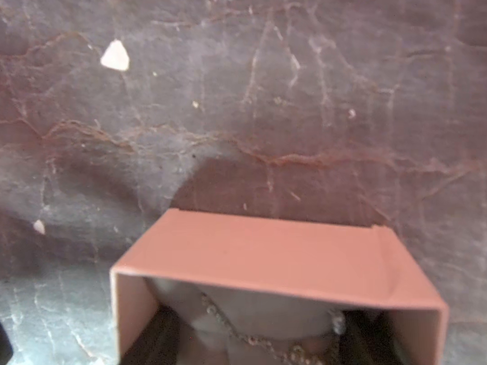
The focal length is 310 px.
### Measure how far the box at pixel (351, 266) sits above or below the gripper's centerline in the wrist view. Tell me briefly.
Move 3.1 cm up.

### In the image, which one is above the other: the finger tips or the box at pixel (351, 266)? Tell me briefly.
The box at pixel (351, 266) appears above the finger tips in the image.

